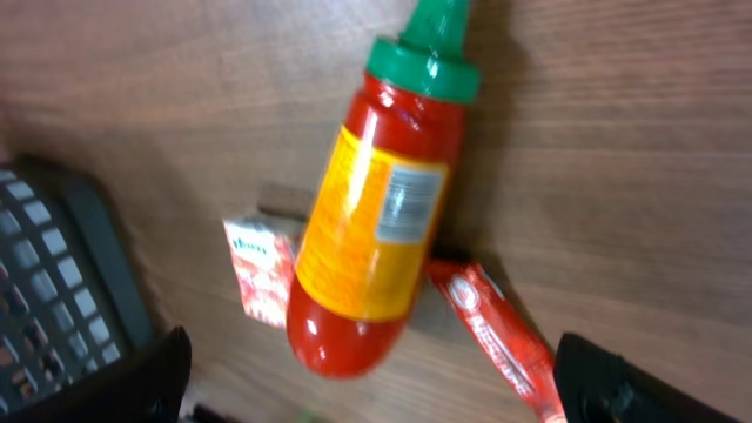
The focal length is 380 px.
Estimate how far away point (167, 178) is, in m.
0.295
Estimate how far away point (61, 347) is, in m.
0.351
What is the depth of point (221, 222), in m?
0.282
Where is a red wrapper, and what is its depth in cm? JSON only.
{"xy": [521, 356], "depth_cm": 18.0}
